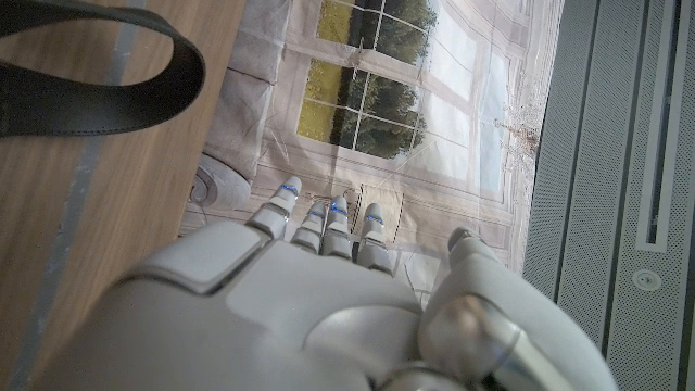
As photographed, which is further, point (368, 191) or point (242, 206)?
point (368, 191)

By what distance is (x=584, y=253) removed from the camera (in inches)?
44.81

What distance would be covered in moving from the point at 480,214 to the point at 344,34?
1.644 ft

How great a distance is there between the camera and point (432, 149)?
0.55 m

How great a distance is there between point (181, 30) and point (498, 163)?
0.70 meters

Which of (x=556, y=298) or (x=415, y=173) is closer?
(x=415, y=173)

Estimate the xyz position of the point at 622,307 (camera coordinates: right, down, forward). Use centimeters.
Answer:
(110.1, 39.1, 98.2)

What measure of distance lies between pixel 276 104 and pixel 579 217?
147.4 centimetres

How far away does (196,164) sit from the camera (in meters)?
0.43

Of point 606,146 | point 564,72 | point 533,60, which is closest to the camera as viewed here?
point 533,60

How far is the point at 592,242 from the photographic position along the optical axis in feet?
3.69

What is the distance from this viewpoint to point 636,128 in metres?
1.07

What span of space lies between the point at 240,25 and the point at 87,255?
17.74 inches

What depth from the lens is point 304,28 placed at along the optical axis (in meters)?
0.50

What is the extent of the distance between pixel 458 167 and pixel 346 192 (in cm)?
27.8

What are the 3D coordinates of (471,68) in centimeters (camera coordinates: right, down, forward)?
(30.9, -32.1, 62.2)

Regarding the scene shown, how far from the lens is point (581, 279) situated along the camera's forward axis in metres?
1.12

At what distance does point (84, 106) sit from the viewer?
6.54 inches

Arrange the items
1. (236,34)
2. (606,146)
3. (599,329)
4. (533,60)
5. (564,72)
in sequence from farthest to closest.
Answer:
(564,72)
(606,146)
(599,329)
(533,60)
(236,34)

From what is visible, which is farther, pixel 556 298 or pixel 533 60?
pixel 556 298

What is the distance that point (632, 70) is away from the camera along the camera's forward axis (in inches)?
44.78

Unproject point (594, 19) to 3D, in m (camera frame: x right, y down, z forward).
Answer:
(1.343, -0.946, 1.337)

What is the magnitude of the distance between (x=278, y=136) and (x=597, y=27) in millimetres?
1851
